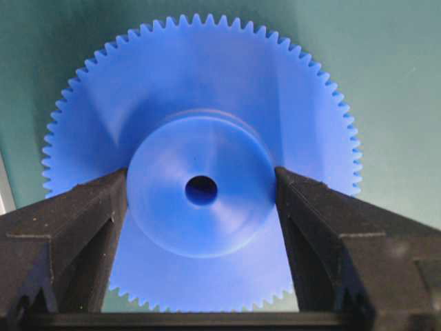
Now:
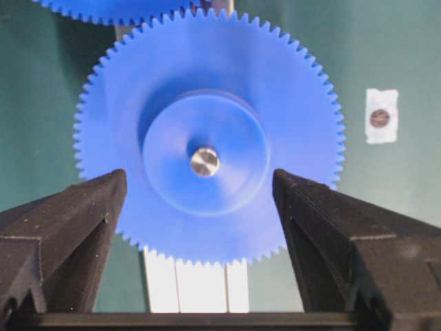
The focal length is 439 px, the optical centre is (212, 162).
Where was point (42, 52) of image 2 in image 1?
out of view
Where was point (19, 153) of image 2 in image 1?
out of view
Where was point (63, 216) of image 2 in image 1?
on the gripper
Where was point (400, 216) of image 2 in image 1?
on the gripper
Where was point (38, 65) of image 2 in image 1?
out of view
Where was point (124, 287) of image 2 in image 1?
out of view
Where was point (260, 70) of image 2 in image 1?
out of view
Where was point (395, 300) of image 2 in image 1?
on the gripper
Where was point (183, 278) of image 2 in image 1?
out of view
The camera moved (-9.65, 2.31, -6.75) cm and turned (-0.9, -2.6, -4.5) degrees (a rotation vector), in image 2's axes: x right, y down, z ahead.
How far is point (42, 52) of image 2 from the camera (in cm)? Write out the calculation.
Match in image 1: out of view, so can't triangulate
Estimated depth ≈ 26.7 cm
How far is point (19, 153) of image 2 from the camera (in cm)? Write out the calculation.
Match in image 1: out of view, so can't triangulate
Estimated depth ≈ 28.4 cm
